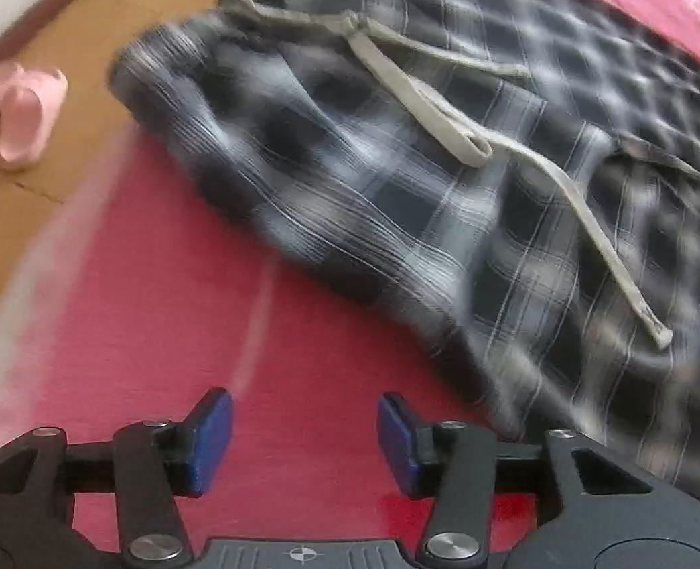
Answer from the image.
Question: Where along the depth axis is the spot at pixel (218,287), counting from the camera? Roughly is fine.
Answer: 217 millimetres

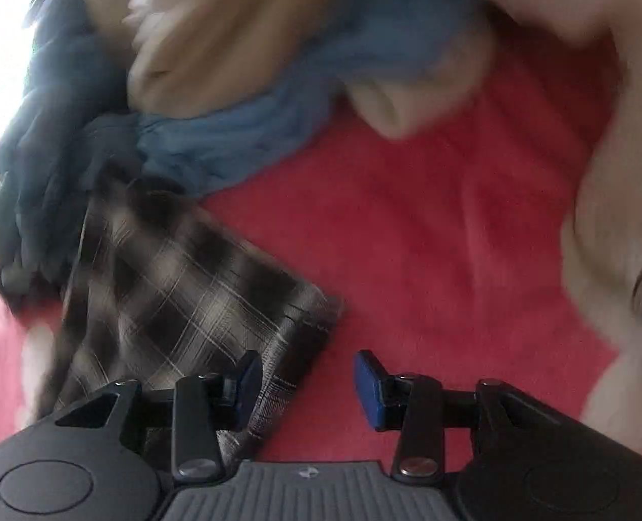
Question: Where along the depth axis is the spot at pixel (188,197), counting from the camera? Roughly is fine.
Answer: 235 millimetres

